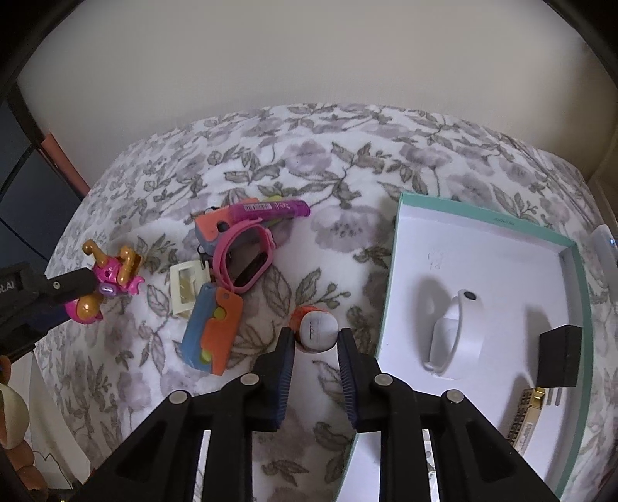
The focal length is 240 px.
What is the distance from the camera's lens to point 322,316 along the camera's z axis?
0.417 feet

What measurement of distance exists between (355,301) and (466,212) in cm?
13.8

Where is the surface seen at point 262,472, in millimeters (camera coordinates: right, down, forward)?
(-41, 160, 137)

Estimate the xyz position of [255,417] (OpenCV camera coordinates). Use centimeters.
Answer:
(-1.9, 4.7, 6.5)

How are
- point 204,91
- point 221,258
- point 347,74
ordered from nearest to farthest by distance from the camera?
point 221,258 < point 347,74 < point 204,91

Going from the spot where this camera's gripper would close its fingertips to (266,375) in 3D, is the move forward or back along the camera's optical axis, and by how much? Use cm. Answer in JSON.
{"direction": "back", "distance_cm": 4.6}

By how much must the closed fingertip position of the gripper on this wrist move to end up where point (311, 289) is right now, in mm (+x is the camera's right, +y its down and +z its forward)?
(-2, -21, 75)

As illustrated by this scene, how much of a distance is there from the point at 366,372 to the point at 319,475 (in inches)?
4.94

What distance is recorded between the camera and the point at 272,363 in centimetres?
9.0

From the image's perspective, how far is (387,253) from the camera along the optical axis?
208 mm

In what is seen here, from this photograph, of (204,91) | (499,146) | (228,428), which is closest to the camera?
(228,428)

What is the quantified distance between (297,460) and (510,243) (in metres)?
0.283

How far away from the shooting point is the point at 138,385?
182 millimetres

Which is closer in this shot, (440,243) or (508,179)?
(440,243)

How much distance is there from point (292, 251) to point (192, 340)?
12.1 centimetres

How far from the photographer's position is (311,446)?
0.144 meters

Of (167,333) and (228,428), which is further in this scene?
(167,333)

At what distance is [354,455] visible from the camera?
13.5 cm

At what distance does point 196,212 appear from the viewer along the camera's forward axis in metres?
0.272

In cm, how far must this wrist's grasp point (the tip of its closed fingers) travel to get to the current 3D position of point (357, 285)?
8.3

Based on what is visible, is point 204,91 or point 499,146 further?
point 204,91

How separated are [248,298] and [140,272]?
17.2 cm

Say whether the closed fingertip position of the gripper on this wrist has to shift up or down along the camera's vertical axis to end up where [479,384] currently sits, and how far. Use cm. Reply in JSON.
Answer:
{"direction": "down", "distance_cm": 5.3}

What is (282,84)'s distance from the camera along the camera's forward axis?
1.165 ft

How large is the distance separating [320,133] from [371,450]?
383 mm

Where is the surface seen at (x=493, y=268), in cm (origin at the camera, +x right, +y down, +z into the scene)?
(17.1, -0.3, 17.8)

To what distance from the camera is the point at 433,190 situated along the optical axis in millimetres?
232
